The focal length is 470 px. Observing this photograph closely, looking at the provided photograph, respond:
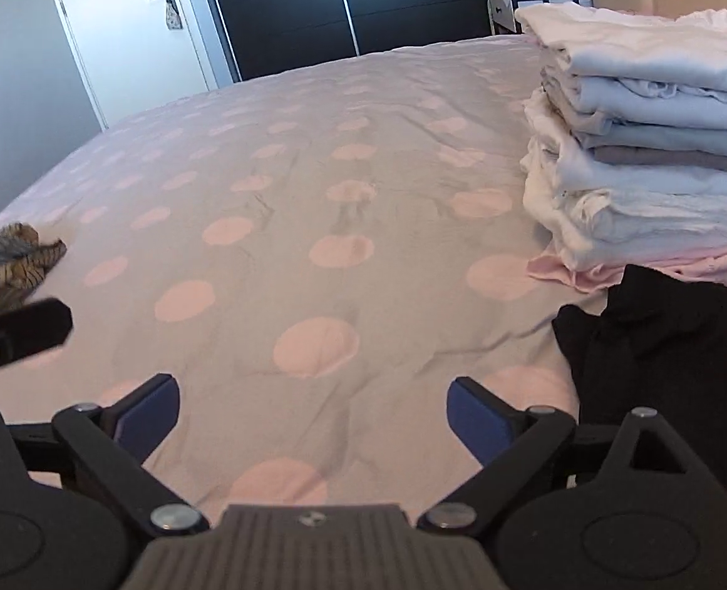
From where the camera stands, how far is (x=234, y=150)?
0.878 meters

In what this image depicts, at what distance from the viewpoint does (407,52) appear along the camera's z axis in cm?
139.3

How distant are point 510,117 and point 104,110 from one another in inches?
107.12

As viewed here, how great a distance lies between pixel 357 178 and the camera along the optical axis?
657mm

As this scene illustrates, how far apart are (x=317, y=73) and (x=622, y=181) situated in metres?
1.258

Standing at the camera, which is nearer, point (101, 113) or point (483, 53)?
point (483, 53)

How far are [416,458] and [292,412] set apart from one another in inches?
4.06

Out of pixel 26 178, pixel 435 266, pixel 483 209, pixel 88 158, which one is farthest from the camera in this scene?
pixel 26 178

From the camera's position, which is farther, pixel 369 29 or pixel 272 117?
pixel 369 29

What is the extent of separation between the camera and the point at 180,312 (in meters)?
0.469

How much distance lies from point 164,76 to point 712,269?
2.813m

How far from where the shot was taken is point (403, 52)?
1.384 meters

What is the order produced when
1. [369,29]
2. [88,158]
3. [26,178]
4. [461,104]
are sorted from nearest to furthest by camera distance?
[461,104]
[88,158]
[26,178]
[369,29]

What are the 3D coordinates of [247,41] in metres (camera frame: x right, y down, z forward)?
(-0.629, -1.418, 2.292)

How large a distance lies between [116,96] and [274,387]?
2843 mm

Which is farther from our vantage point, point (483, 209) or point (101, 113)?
point (101, 113)

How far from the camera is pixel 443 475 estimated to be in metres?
0.281

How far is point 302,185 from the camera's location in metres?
0.673

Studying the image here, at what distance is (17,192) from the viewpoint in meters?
1.811

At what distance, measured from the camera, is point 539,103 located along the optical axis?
0.441 m

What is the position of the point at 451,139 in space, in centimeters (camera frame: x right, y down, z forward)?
(14.2, -24.3, 70.6)

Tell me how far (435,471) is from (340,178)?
1.582 ft

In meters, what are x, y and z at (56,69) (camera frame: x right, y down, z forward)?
(-1.767, -1.310, 2.069)
